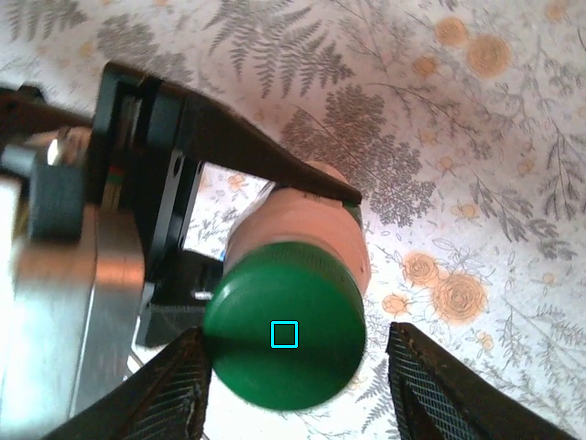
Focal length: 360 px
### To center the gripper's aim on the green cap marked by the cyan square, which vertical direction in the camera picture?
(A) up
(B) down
A

